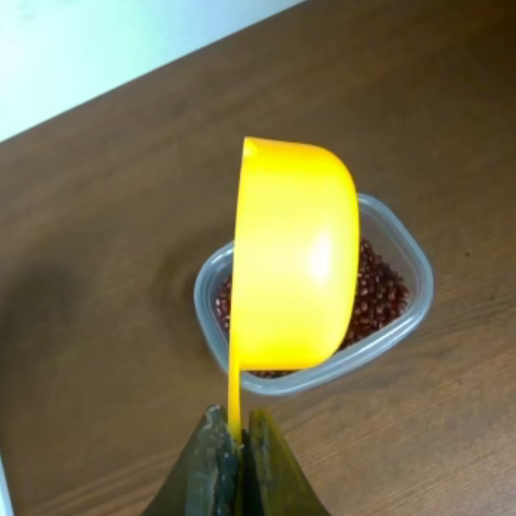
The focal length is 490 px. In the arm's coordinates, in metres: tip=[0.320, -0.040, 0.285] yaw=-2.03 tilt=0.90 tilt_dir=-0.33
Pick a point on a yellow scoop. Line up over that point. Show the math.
Yellow scoop: pixel (296, 228)
Spot straight below the gripper: (309, 478)
Gap right in the image ≈ 0.013 m (as if seen from straight overhead; perspective puts the point's pixel left of the landing spot)
Gap up in the image ≈ 0.038 m
Image right, in the arm's axes = (cos(yaw), sin(yaw)) = (cos(-2.03), sin(-2.03)) = (-0.443, -0.896)
Image up, in the arm's axes = (-sin(yaw), cos(yaw)) = (0.896, -0.443)
Move = gap right × image right + gap up × image up = 0.013 × (-0.443, -0.896) + 0.038 × (0.896, -0.443) = (0.028, -0.028) m
Goal = tip + move = (0.320, -0.040) + (0.028, -0.028) = (0.348, -0.068) m
Length of the move = √(0.028² + (-0.028)²) = 0.040 m
Lined up before moving (within 0.02 m)? 0.040 ≥ 0.02, so no
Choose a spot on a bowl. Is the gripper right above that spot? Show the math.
Bowl: pixel (386, 233)
Spot straight below the gripper: (309, 478)
Gap right in the image ≈ 0.068 m
Gap up in the image ≈ 0.164 m
Image right, in the arm's axes = (cos(yaw), sin(yaw)) = (cos(-2.03), sin(-2.03)) = (-0.443, -0.896)
Image up, in the arm's axes = (-sin(yaw), cos(yaw)) = (0.896, -0.443)
Move = gap right × image right + gap up × image up = 0.068 × (-0.443, -0.896) + 0.164 × (0.896, -0.443) = (0.117, -0.134) m
Goal = tip + move = (0.320, -0.040) + (0.117, -0.134) = (0.437, -0.174) m
Length of the move = √(0.117² + (-0.134)²) = 0.178 m
Lined up (within 0.02 m)? 0.178 ≥ 0.02, so no
